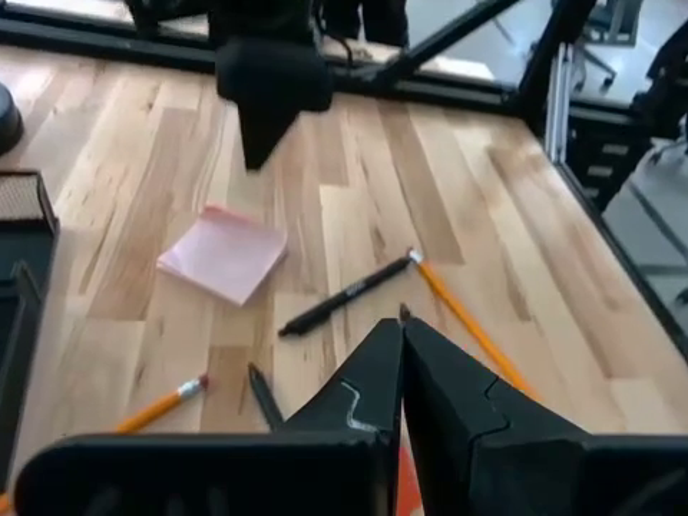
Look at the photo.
- closer one? pixel (0, 465) / pixel (194, 166)
- Pixel (0, 465).
- depth from camera for pixel (79, 301)
Give it in inches.
- Around 13.0 inches.
- Depth check: is pixel (629, 20) in front of pixel (260, 297) from the camera's point of view?
- Nope.
- What's the distance to pixel (463, 78) from the camera position (inches)?
- Around 26.9 inches.
- How far back from the lens is pixel (508, 122) (inches)?
- Around 25.9 inches.
